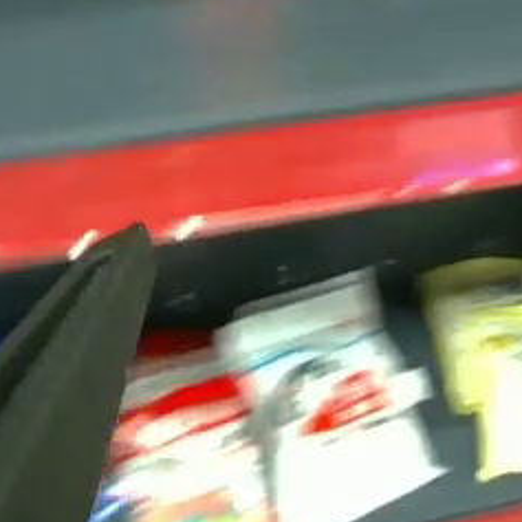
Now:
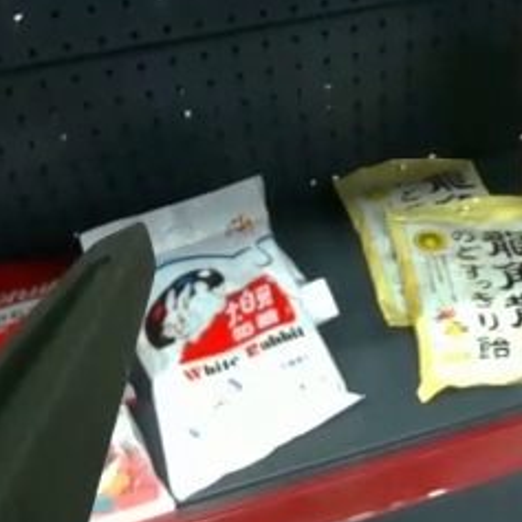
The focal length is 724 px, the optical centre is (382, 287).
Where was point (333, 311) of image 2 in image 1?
[422, 397]
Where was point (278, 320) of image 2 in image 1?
[376, 405]
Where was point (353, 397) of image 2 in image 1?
[438, 471]
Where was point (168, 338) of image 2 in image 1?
[290, 416]
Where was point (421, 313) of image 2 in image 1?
[484, 407]
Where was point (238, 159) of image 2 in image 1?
[342, 256]
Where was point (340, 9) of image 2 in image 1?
hidden
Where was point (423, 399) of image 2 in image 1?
[482, 481]
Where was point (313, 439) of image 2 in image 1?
[401, 505]
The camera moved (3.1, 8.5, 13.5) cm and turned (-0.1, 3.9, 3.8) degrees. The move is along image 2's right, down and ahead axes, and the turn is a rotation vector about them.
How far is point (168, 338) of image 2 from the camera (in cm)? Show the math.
Same point in image 1: (290, 416)
Lens distortion: small
Without the rotation = (290, 416) rotated by (0.1, -3.9, -3.8) degrees = (248, 424)
Parallax in y = 424 - 338 = 86 px
Pixels from centre = 424 - 287 = 137 px
Depth = (focal length * move down - pixels from centre * move ahead) / parallax = (724 * 8.5 - 137 * 13.5) / 86 = (6154 - 1849.5) / 86 = 4304.5 / 86 = 50.1 cm
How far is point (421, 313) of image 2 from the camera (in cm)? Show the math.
Same point in image 1: (484, 407)
Lens distortion: small
Without the rotation = (484, 407) rotated by (0.1, -3.9, -3.8) degrees = (442, 399)
Parallax in y = 399 - 313 = 86 px
Pixels from centre = 399 - 287 = 112 px
Depth = (focal length * move down - pixels from centre * move ahead) / parallax = (724 * 8.5 - 112 * 13.5) / 86 = (6154 - 1512) / 86 = 4642 / 86 = 54.0 cm
